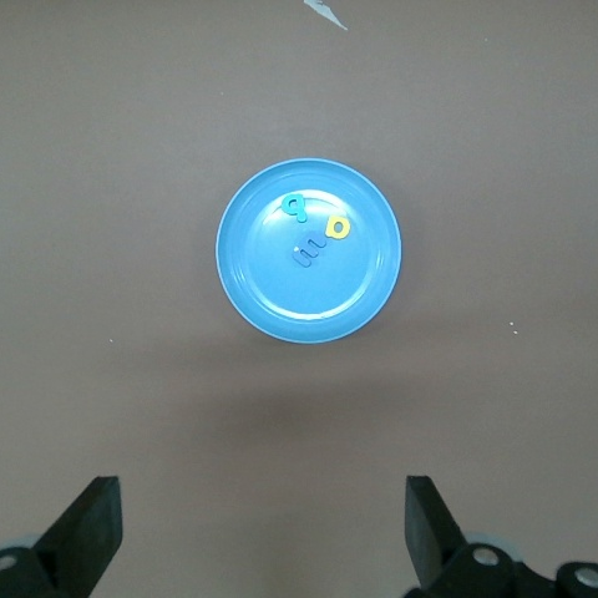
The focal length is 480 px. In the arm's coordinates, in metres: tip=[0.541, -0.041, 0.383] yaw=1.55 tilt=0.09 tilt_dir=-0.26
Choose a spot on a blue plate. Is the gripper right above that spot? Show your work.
Blue plate: pixel (309, 246)
Going straight down, the gripper lands at: (293, 299)
Error right in the image: about 0.019 m
Error up in the image: about 0.058 m
Image right, in the arm's axes = (cos(yaw), sin(yaw)) = (cos(1.55), sin(1.55)) = (0.021, 1.000)
Image up, in the arm's axes = (-sin(yaw), cos(yaw)) = (-1.000, 0.021)
Move = error right * image right + error up * image up = 0.019 * (0.021, 1.000) + 0.058 * (-1.000, 0.021) = (-0.058, 0.020) m
Goal = tip + move = (0.541, -0.041) + (-0.058, 0.020) = (0.483, -0.021) m
Distance to move = sqrt((-0.058)^2 + 0.020^2) = 0.061 m
Lined up (within 0.02 m)? 0.061 >= 0.02, so no
